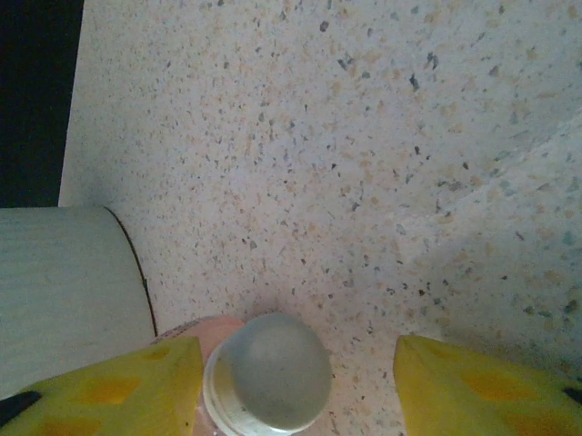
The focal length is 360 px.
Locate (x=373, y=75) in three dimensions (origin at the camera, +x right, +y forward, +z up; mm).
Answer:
(23, 103, 42)

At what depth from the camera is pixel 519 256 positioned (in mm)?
81

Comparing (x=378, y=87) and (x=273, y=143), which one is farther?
(x=273, y=143)

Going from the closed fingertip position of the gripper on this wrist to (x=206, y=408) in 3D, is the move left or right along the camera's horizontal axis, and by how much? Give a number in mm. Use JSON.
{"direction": "left", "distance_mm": 27}

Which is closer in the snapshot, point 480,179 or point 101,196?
point 480,179

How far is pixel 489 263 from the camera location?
0.09 m

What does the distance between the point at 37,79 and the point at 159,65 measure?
22.2cm

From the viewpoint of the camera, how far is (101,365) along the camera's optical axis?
7.3cm

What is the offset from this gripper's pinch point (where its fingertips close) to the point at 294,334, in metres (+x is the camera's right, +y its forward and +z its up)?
(-0.001, 0.027, -0.004)

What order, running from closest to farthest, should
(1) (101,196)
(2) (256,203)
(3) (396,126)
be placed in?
(3) (396,126)
(2) (256,203)
(1) (101,196)

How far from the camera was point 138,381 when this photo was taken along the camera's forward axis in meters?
0.07

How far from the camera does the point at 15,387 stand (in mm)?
206

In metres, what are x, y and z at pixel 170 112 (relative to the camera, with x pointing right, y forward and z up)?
(-0.070, 0.204, 0.063)

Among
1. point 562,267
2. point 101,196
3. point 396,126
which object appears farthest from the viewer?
point 101,196

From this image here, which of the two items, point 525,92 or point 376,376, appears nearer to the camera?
point 525,92

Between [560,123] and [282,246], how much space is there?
97 millimetres

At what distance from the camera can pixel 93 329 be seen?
0.781 ft

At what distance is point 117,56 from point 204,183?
148 mm

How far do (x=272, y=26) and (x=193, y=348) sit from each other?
0.11 metres

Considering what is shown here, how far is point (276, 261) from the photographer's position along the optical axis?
0.15m

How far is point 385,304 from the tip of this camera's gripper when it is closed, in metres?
0.03

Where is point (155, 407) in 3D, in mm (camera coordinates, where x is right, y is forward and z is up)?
(-25, 64, -34)

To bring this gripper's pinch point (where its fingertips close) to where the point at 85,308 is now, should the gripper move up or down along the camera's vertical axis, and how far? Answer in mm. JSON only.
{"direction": "down", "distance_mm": 24}

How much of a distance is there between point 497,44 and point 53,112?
43.4 cm

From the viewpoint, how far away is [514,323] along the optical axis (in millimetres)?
83

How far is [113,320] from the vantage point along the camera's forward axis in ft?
0.81

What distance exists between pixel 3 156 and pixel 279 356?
0.45 meters
